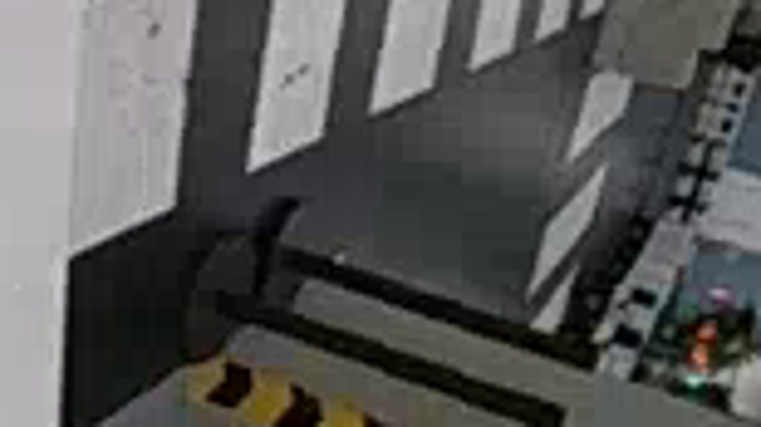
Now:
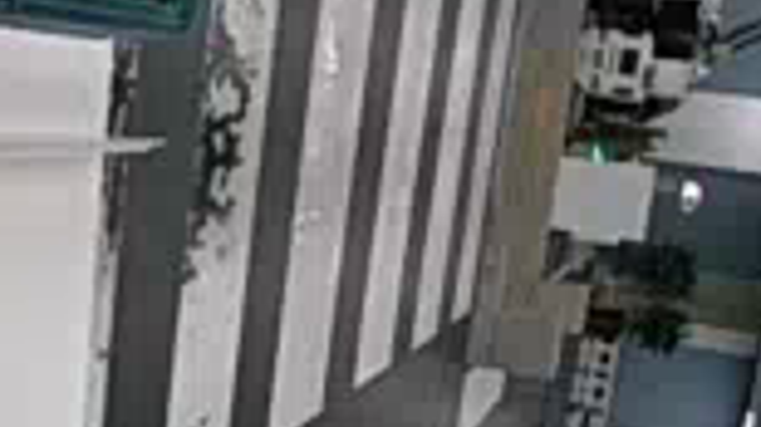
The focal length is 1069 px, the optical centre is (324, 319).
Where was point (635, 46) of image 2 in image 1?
out of view
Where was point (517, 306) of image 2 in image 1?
[656, 9]
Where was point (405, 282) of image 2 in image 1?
out of view
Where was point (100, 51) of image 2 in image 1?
out of view
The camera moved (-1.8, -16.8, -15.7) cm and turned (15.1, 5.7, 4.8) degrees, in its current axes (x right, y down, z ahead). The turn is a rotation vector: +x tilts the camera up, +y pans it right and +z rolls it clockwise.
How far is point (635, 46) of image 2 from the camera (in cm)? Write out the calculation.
Same point in image 1: out of view, so can't triangulate
Depth by eye ≈ 865.7 cm
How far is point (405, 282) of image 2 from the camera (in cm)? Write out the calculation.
Same point in image 1: out of view, so can't triangulate
Depth by eye ≈ 477.4 cm
